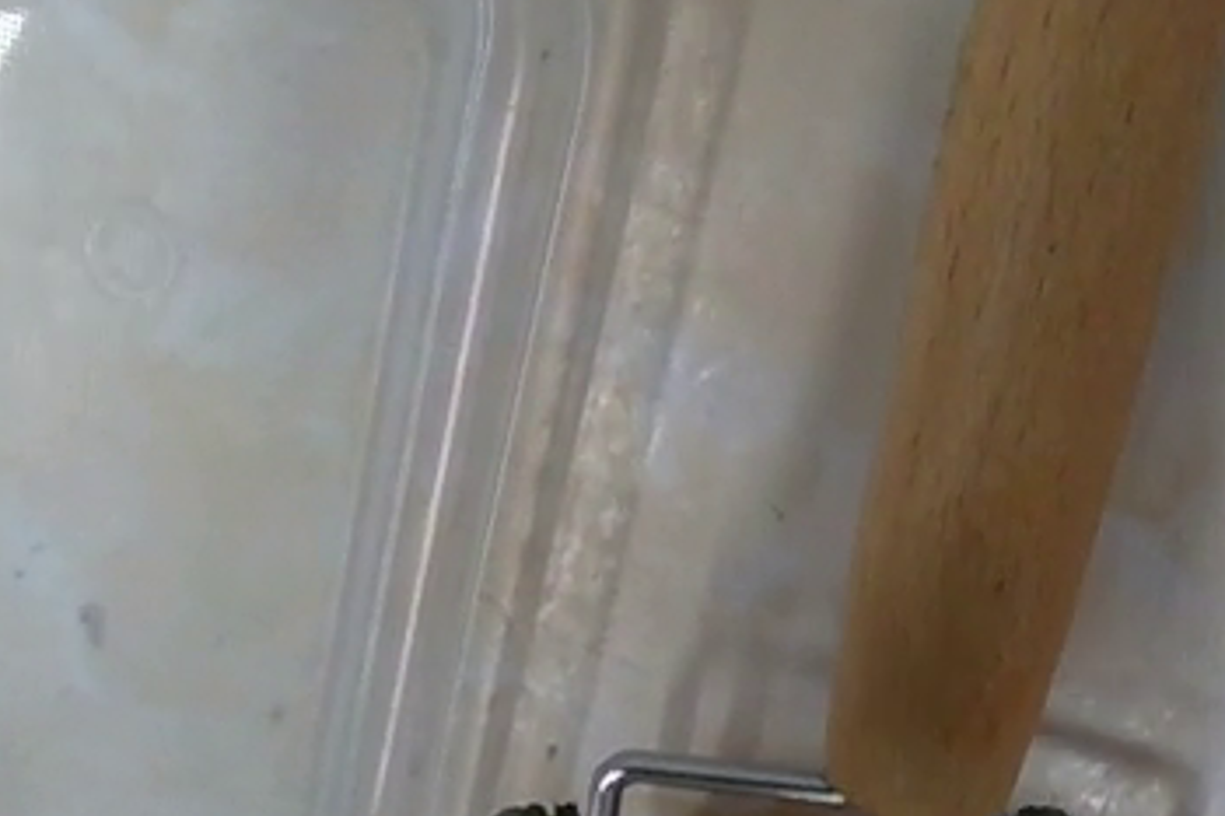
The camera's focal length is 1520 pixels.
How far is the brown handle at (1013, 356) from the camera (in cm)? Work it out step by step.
True size ≈ 2.2 cm
Edges: (909, 332), (1134, 384)
Size in pixels = √((1134 - 909)² + (384 - 332)²) = 231 px
Distance = focal length · true size / size in pixels = 1520 · 2.2 / 231 = 14.5 cm
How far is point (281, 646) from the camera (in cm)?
18.8
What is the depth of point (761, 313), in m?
0.16
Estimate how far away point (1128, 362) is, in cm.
14.3
